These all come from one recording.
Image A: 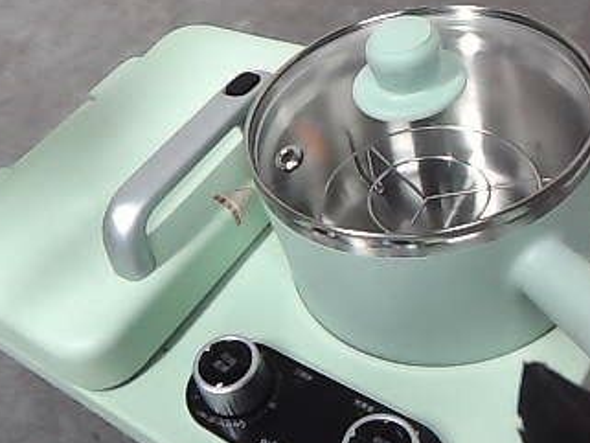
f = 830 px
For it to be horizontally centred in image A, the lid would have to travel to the left.
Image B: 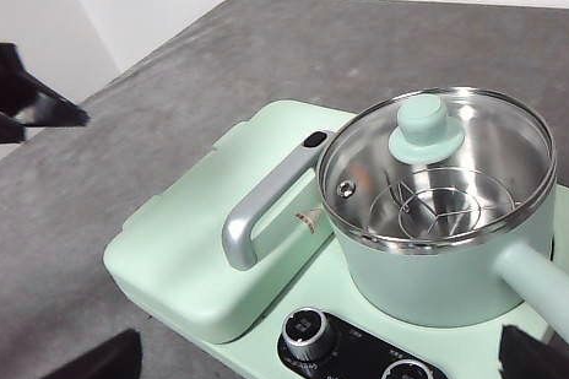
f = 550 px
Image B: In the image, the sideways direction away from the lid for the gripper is left.
